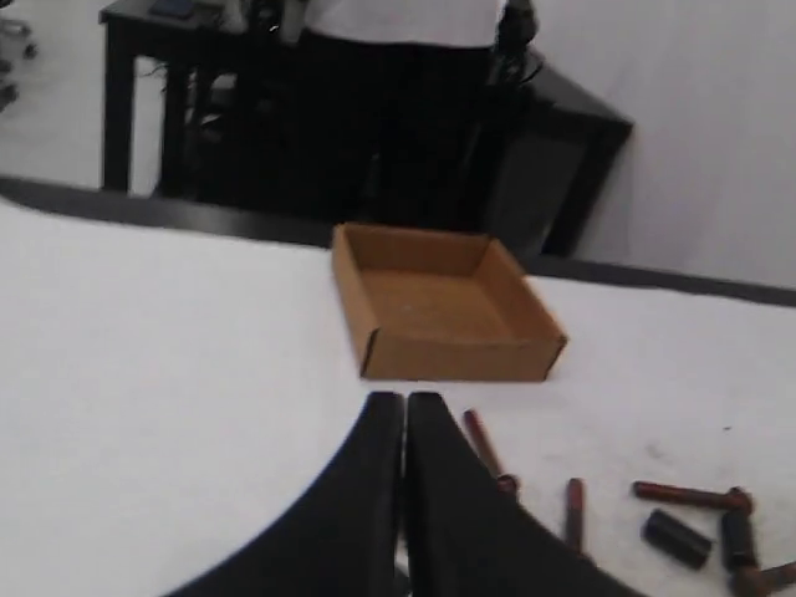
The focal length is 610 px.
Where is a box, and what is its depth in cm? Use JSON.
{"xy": [452, 357], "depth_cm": 42.8}
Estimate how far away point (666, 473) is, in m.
0.410
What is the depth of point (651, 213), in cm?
132.6
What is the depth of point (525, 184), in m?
1.775
